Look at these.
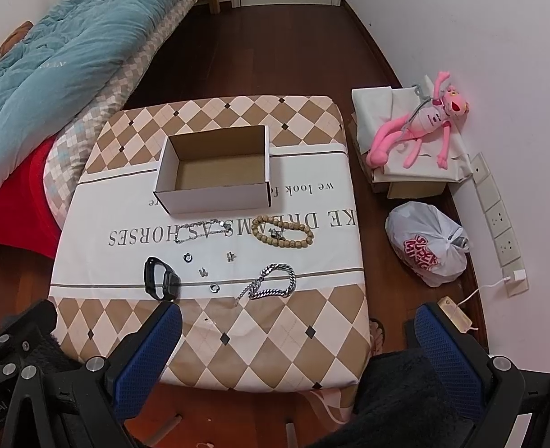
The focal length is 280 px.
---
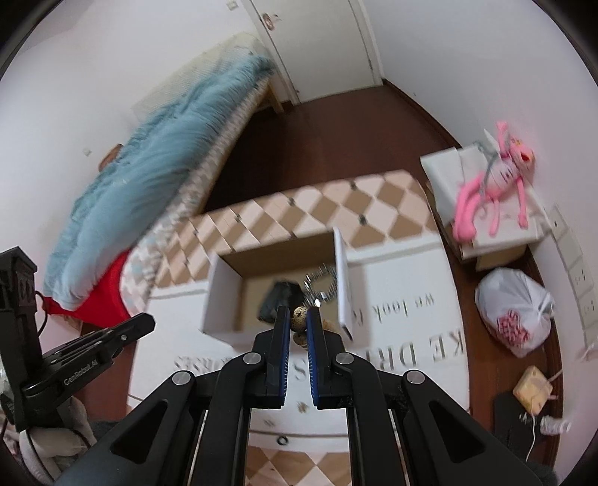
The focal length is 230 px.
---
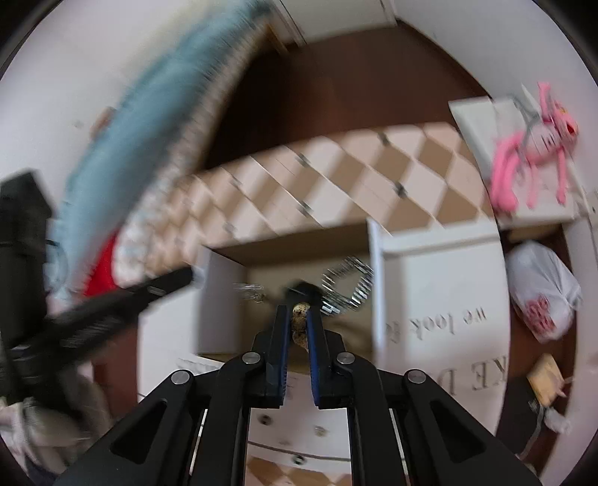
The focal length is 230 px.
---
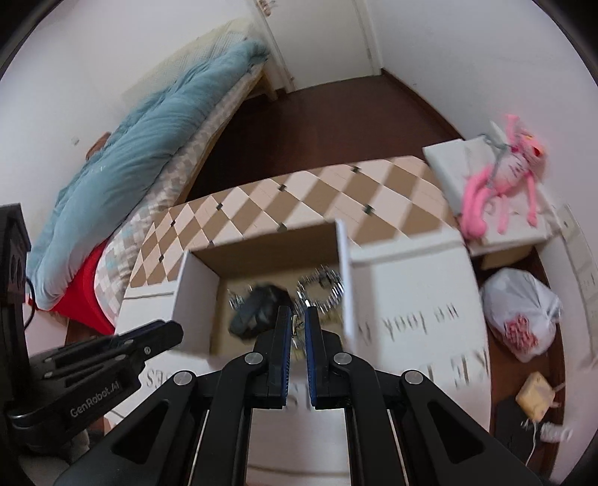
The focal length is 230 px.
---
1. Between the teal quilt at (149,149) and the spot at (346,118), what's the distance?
123 centimetres
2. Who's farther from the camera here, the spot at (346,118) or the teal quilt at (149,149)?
The spot at (346,118)
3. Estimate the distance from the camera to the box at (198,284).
26 centimetres
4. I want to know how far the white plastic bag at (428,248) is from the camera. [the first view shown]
67 centimetres
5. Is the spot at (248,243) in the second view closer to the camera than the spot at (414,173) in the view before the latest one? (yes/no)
No
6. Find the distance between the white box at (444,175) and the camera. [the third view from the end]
64 centimetres
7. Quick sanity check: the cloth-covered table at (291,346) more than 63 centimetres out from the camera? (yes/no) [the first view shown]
No
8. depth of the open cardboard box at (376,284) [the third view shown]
16 centimetres
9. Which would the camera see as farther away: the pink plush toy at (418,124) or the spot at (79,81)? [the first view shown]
The pink plush toy at (418,124)
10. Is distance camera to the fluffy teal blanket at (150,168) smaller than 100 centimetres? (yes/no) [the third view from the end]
Yes
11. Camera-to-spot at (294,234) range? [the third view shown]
20 centimetres
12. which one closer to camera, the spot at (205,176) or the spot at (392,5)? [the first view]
The spot at (205,176)
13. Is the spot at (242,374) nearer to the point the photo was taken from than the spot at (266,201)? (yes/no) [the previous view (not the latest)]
Yes
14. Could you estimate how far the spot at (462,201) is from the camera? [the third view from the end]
54 centimetres
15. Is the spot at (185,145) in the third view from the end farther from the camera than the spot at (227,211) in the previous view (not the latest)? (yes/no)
Yes
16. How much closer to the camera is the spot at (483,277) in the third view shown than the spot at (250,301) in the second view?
17 centimetres
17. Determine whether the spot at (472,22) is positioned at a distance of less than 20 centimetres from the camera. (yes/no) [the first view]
No
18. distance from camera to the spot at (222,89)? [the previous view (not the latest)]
67 centimetres
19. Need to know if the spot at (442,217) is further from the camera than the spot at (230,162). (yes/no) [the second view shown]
No
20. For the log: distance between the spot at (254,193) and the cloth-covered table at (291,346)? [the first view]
23 centimetres
